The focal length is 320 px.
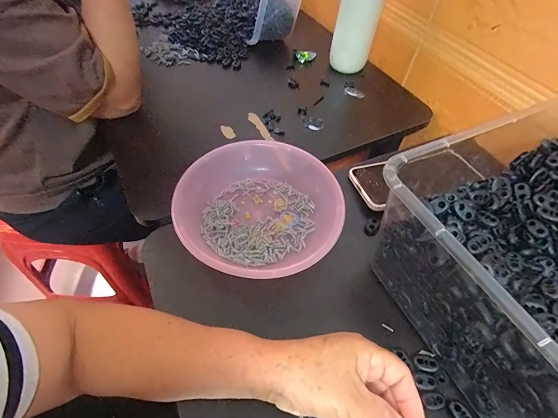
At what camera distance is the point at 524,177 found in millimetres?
350

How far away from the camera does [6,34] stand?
337 millimetres

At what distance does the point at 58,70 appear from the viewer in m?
0.376

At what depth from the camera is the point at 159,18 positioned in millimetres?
658

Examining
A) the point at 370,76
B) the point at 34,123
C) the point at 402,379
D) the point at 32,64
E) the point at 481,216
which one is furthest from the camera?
the point at 370,76

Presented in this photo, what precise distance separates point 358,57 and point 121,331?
1.770 feet

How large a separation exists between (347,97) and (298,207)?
0.898ft

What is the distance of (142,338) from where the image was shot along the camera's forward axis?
25.4cm

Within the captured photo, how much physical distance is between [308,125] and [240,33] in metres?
0.265

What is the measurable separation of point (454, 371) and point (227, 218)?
10.75 inches

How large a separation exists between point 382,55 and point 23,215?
27.59 inches

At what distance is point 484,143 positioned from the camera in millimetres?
457

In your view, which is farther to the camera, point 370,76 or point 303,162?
point 370,76

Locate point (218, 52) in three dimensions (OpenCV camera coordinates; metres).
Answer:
(-0.114, -0.294, 0.592)

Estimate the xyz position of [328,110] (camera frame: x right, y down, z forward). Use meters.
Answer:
(0.082, -0.167, 0.548)

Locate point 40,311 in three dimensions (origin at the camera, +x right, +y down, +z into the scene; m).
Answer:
(-0.195, 0.084, 0.248)

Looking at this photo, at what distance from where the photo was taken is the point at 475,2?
1.399 feet

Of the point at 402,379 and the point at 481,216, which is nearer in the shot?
the point at 402,379

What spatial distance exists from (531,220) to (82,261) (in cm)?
83.2

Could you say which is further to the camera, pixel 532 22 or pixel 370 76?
pixel 370 76

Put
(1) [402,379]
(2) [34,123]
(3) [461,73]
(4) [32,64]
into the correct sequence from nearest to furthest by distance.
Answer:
(1) [402,379] → (4) [32,64] → (2) [34,123] → (3) [461,73]

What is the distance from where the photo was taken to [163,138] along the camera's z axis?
0.588 meters

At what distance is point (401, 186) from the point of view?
248 millimetres
